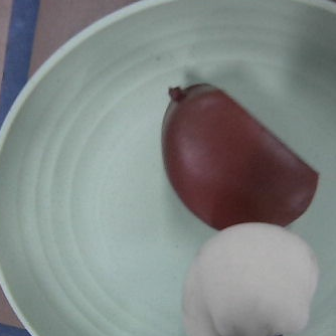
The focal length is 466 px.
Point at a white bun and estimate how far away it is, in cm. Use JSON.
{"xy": [250, 287], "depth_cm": 15.5}
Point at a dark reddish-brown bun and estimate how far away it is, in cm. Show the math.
Position in the image: (230, 159)
Edges: (165, 114), (290, 223)
Size in pixels = √((290 - 165)² + (223 - 114)²) = 166 px
Physical size ≈ 6.2 cm
Depth = focal length × physical size / size in pixels = 466 × 6.2 / 166 = 17.4 cm
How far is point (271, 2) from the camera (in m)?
0.159
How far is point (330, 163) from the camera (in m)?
0.204
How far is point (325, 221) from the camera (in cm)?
21.6
